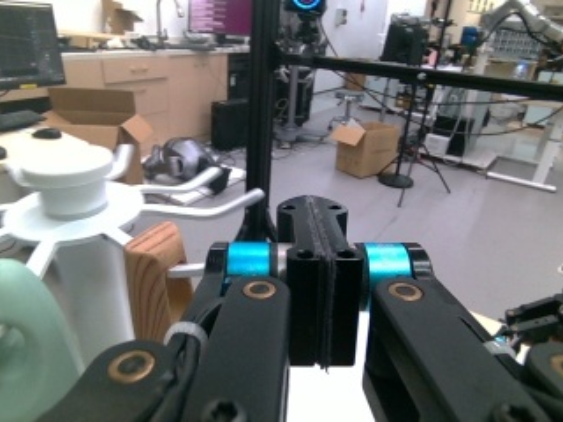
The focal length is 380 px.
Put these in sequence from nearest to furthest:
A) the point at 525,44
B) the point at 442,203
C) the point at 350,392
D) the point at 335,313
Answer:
1. the point at 335,313
2. the point at 350,392
3. the point at 442,203
4. the point at 525,44

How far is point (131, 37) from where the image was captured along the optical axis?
110.61 inches

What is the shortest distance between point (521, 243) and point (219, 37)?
118.64 inches

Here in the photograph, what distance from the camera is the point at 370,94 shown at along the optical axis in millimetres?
4323

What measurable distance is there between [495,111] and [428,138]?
1.282m

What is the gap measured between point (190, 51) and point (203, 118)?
56.8 centimetres

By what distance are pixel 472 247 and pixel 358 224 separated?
0.646 metres

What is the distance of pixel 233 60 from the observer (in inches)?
139.32

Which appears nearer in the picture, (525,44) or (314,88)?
(525,44)

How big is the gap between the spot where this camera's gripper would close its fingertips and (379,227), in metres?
2.287

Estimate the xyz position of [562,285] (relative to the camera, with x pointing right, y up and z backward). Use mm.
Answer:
(1381, -369, -1905)

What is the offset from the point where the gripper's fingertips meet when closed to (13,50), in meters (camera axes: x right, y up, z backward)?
(-1.067, 0.642, -1.343)

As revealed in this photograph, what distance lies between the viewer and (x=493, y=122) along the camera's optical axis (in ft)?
13.936

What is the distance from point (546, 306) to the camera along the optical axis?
0.416m

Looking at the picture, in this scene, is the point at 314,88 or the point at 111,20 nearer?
the point at 111,20

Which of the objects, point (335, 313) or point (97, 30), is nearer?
point (335, 313)

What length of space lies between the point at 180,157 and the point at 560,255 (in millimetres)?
2359

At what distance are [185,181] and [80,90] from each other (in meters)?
0.842

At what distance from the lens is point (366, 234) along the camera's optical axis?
2.223 m

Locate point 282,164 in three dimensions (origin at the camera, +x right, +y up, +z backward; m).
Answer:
(0.005, 0.391, -3.203)

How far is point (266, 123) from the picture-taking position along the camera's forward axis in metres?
1.484

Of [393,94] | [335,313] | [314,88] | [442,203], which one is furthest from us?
[314,88]

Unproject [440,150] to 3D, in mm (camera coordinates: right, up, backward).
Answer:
(1423, 544, -3445)

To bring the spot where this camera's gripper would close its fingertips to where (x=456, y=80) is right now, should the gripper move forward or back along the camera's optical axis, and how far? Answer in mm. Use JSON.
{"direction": "forward", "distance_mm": 974}

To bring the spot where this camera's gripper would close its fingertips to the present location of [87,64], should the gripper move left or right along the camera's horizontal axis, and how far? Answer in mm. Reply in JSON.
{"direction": "left", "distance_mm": 1227}

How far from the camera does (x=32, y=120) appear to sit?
5.192 feet

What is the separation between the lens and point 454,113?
11.453 feet
